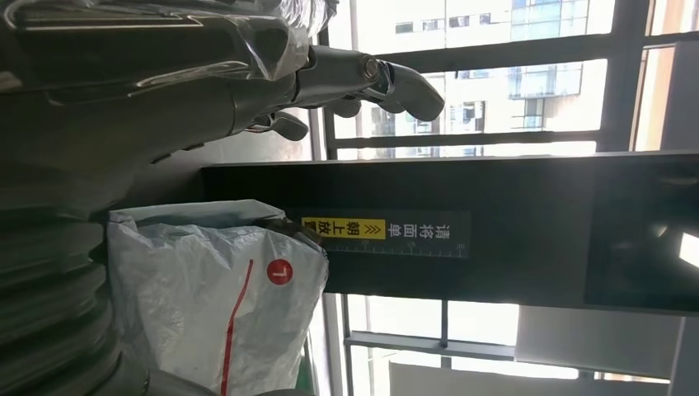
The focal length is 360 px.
Q1. Along the viewing direction, how far away is the spot at (x=666, y=166) in mm? No need to be exact.
A1. roughly 269 mm

